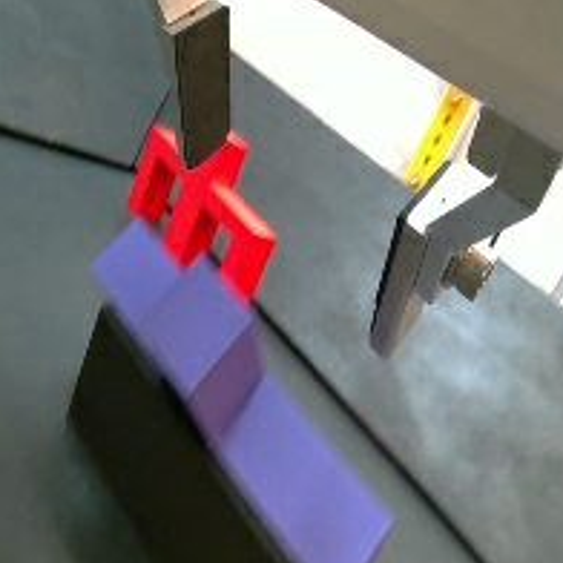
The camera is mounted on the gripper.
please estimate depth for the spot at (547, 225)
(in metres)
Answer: 0.486 metres.
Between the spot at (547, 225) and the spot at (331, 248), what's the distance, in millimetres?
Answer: 230 millimetres.
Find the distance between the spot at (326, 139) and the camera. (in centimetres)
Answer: 53.2 centimetres.
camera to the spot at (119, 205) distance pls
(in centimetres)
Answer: 43.7 centimetres.
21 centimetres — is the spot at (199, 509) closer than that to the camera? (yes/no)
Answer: Yes.
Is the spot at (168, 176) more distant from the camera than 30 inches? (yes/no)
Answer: No.
